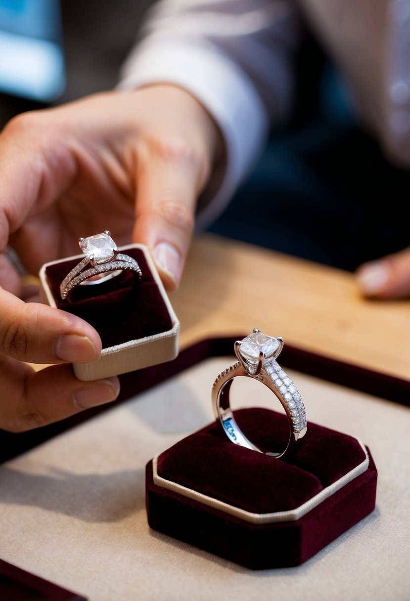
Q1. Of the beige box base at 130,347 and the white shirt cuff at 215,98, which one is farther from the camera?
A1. The white shirt cuff.

